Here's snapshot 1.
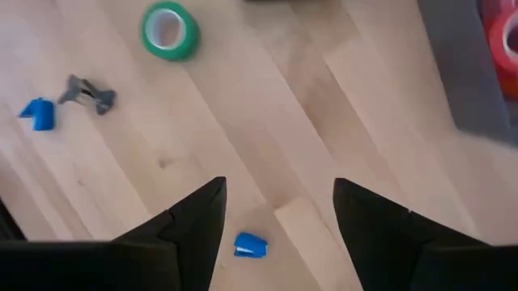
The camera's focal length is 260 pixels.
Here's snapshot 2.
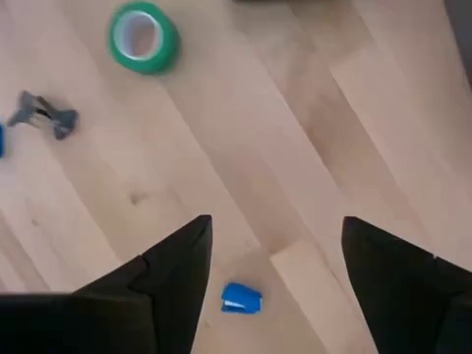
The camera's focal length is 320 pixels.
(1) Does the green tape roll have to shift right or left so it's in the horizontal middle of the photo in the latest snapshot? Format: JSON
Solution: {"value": "right"}
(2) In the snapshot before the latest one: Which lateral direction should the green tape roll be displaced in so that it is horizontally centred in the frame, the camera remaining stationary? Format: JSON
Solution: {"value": "right"}
